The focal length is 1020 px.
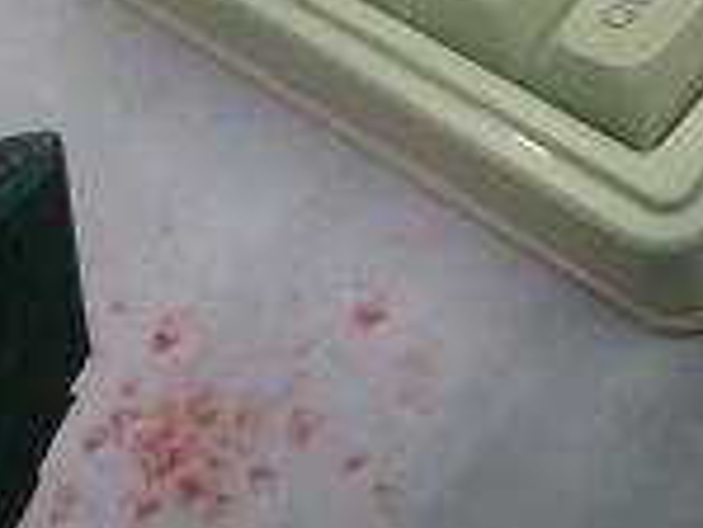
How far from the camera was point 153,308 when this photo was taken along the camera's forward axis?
0.512 feet

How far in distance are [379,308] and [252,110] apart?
0.150ft

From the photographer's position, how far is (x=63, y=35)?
0.195 meters

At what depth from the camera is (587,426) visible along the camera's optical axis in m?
0.123

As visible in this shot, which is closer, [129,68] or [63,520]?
[63,520]

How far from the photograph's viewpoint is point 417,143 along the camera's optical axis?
13.6cm

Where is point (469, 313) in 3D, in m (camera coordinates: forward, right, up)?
(0.136, 0.016, -0.007)

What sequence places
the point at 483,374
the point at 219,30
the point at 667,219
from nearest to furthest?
the point at 667,219 < the point at 483,374 < the point at 219,30

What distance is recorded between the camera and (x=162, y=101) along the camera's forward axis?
0.579ft

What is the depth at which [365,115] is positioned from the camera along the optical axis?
144 millimetres

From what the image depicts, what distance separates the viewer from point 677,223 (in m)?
0.109

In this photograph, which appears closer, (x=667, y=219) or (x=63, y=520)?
(x=667, y=219)

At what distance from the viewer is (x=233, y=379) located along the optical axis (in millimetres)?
145

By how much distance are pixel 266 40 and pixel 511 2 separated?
0.044 metres

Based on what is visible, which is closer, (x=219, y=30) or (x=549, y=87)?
(x=549, y=87)

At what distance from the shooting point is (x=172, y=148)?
17.0 cm

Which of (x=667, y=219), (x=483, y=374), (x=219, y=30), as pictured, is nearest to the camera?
(x=667, y=219)

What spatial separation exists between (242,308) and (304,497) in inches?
1.22

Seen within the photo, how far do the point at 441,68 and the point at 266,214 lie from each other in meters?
0.042

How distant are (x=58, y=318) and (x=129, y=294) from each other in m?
0.057

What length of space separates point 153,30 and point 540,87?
0.090m

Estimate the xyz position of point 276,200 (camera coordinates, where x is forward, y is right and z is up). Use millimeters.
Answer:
(157, -11, 10)

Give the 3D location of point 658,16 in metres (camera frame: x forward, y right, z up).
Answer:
(0.111, 0.034, 0.027)
